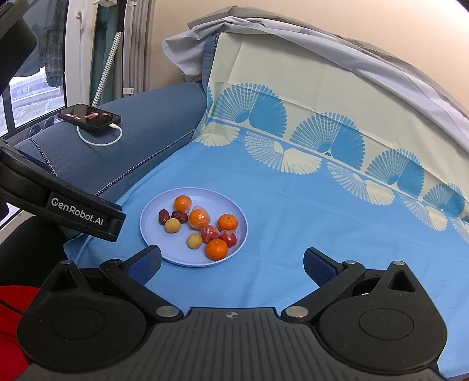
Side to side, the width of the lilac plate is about 7.8 inches.
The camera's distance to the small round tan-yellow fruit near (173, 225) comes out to 15.1 inches.
